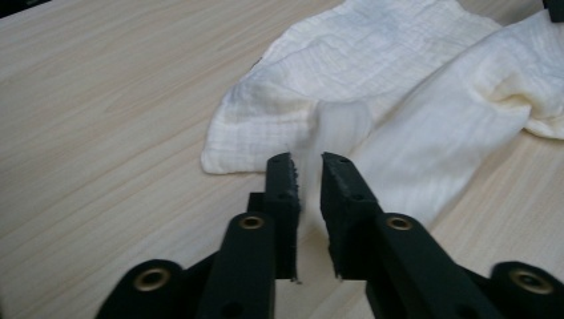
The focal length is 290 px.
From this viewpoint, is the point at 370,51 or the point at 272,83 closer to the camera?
the point at 272,83

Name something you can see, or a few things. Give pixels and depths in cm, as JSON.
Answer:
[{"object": "cloth", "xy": [373, 85], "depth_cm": 21.7}]

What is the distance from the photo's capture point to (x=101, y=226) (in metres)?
0.16

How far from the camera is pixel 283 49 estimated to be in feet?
0.79

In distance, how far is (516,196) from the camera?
16.7 centimetres

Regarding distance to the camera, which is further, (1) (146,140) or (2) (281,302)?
(1) (146,140)

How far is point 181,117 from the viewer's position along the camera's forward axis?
20.4 centimetres

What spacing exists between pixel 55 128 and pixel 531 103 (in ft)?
1.03

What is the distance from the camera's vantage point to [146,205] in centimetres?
17.0

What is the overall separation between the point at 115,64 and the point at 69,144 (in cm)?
8.1

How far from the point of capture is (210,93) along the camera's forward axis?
21.6 cm

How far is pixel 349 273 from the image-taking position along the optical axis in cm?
8.0

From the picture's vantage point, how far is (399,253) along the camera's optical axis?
61mm

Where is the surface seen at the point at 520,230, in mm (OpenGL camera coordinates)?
(130, -39, -157)

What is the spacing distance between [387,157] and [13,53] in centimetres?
31.4

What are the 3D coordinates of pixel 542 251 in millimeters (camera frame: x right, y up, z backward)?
(136, -48, -150)

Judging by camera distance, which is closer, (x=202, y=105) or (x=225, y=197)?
(x=225, y=197)

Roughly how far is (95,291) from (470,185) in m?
0.21
